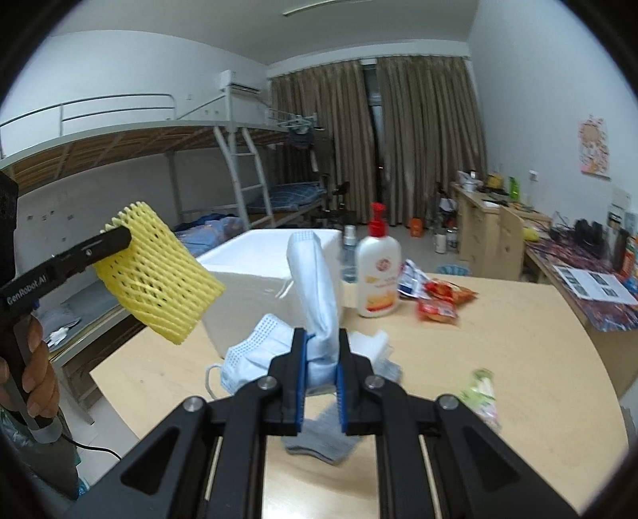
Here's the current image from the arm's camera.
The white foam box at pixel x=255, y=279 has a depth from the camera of 24 centimeters.
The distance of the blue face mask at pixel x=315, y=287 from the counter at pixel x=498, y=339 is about 37 centimeters.
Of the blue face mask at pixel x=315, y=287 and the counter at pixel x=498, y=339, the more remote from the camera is the counter.
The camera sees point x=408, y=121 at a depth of 277 centimeters.
